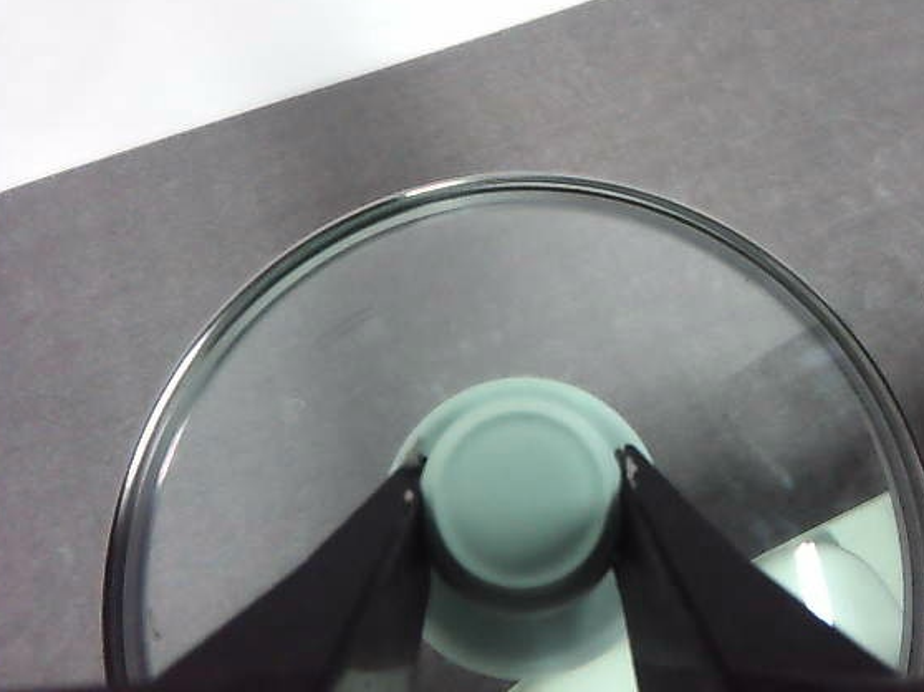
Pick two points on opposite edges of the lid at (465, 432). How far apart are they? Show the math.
Real size ~ 15.8 cm
Endpoints: (140, 443), (901, 418)
Size in the image = sqrt((901 - 140)**2 + (443 - 418)**2) = 761 px
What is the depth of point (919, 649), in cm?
14.5
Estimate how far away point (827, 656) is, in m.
0.069
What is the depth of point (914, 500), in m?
0.155
